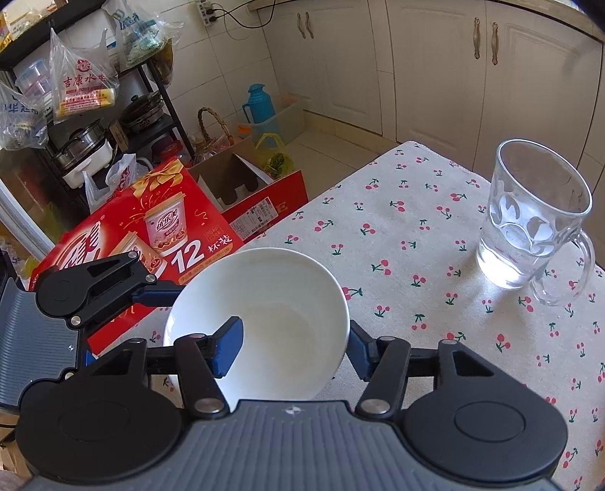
[request] Is the open cardboard box at [235, 181] nearer than 510 millimetres to the camera or not?
a. Yes b. No
[reply] b. No
[request] Is it more than 180 millimetres from the camera to the red drink carton at [151, 230]?
a. No b. Yes
[reply] b. Yes
[request] 2000 millimetres: is the spot at pixel [112, 159] farther than that from the camera?
a. No b. Yes
[reply] a. No
[request] Check: the spot at pixel [278, 105] nearer than 960 millimetres to camera?
a. No b. Yes
[reply] a. No
